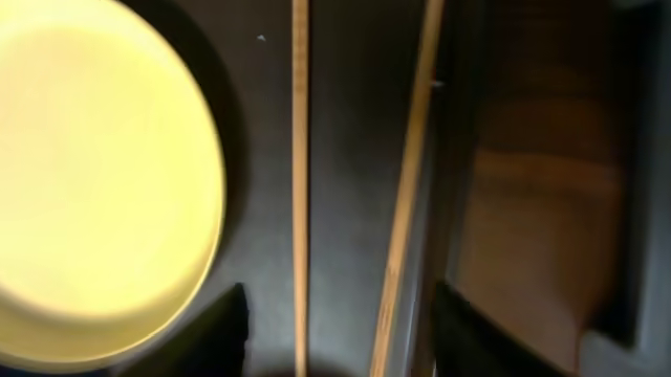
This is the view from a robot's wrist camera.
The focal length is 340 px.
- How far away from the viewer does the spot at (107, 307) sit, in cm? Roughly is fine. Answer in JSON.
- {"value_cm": 18}
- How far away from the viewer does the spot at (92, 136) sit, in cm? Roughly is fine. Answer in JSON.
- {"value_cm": 17}
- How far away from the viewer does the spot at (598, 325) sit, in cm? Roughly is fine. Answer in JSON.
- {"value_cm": 17}
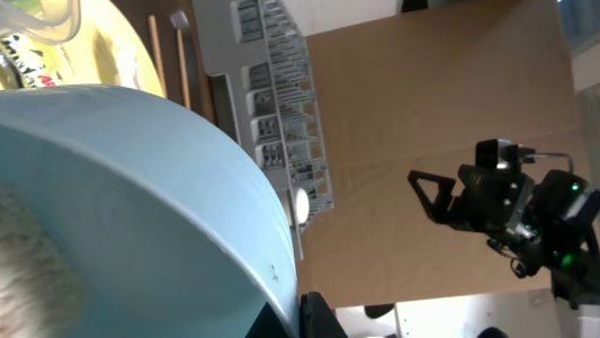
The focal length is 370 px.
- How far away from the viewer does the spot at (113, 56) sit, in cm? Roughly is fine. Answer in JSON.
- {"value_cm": 32}
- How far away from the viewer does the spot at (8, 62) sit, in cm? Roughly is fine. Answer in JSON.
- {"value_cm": 22}
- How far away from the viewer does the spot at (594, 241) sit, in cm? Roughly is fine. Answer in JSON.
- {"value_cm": 46}
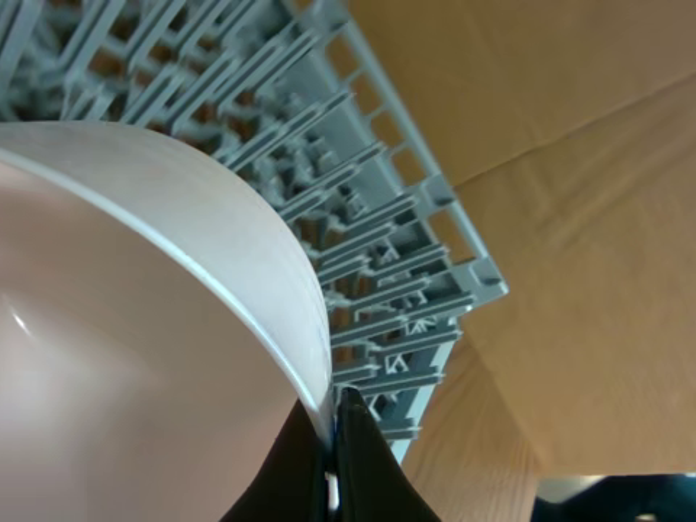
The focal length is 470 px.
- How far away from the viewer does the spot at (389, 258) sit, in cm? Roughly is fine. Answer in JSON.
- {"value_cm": 47}
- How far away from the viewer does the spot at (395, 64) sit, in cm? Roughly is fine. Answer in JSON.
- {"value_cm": 51}
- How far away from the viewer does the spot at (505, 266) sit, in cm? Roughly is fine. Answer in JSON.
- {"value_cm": 55}
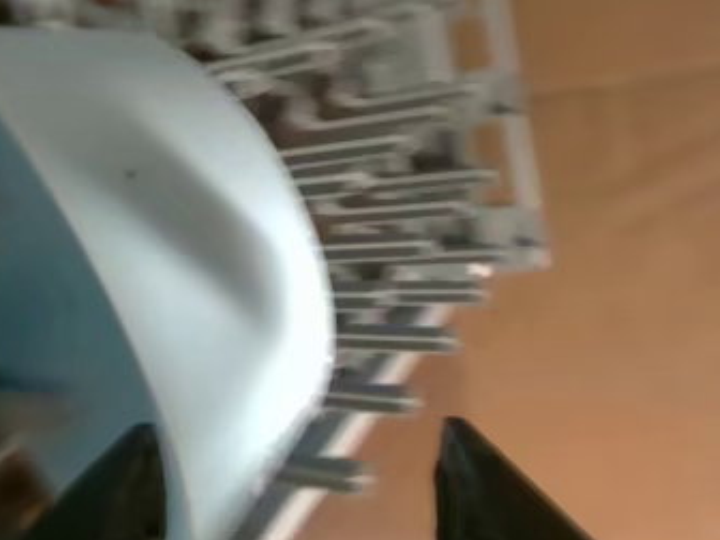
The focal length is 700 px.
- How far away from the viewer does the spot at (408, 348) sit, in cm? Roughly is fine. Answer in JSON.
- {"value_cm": 41}
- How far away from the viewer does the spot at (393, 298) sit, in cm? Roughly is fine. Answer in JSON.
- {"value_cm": 44}
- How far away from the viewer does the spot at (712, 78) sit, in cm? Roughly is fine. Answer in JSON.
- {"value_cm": 49}
